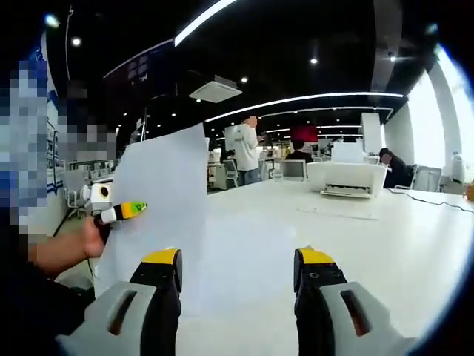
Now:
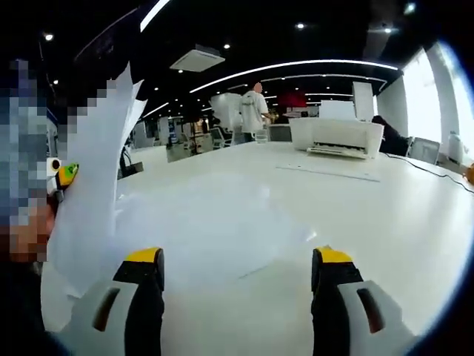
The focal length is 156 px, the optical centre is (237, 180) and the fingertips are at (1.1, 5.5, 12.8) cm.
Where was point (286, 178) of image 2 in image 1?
[305, 220]
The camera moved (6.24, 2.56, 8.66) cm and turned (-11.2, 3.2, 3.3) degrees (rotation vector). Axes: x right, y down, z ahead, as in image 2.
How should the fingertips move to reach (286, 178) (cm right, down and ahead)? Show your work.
In image 1: (305, 220)
Lens distortion: small
Without the rotation = (305, 220) rotated by (11.2, -3.2, -3.3) degrees = (294, 185)
Disparity in x = 294 - 286 = 8 px, too small to triangulate
Depth by eye ≈ 32.8 cm
Right of the camera ≈ 10.6 cm
Down from the camera ≈ -0.5 cm
Offset = (right, down, depth) - fingertips = (10.6, -0.5, 32.8) - (1.1, 5.5, 12.8) = (9.5, -6.0, 20.0) cm
Is that point where the fingertips would close? no
